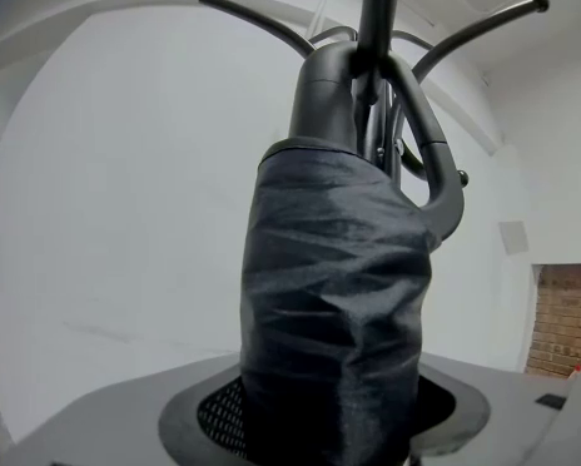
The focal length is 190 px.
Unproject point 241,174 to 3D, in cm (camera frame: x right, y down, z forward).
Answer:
(-11.6, -13.5, 43.9)

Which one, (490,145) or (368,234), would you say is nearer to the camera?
(368,234)

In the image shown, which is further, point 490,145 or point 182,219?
point 490,145

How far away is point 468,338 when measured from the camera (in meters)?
0.528

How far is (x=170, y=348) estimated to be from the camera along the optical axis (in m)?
0.345

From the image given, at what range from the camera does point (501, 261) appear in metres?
0.676

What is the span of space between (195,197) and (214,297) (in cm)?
21.9

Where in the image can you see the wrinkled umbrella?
(338,307)

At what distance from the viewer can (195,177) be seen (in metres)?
0.416

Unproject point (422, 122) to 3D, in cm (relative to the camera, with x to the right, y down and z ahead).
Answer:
(6.6, -6.1, 7.7)

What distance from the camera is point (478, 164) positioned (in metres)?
0.741

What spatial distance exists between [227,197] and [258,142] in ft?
0.528

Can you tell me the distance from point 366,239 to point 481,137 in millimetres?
1481

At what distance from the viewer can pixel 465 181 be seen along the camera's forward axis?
0.458 ft

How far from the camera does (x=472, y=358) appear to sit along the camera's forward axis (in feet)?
1.704

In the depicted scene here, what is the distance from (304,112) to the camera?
89 millimetres

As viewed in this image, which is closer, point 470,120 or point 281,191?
point 281,191

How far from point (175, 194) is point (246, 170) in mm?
165
